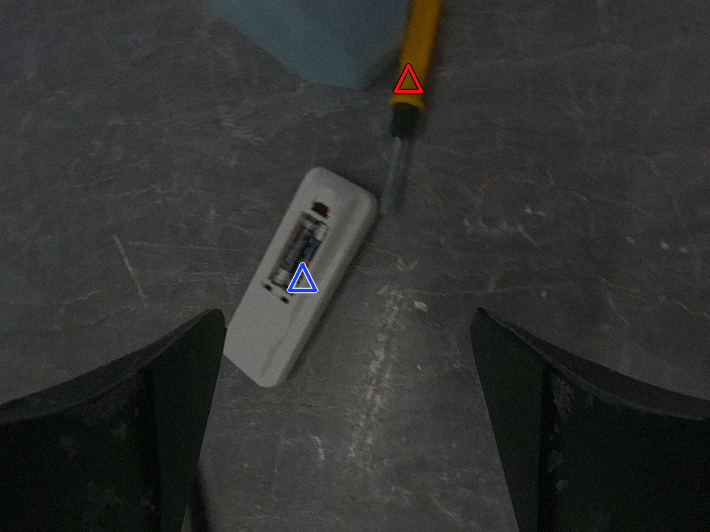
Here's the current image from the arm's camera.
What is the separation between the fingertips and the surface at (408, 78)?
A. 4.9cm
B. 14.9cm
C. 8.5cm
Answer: B. 14.9cm
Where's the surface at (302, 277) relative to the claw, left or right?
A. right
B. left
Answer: B. left
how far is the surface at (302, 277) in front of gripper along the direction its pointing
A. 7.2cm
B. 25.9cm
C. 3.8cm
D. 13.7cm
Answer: A. 7.2cm
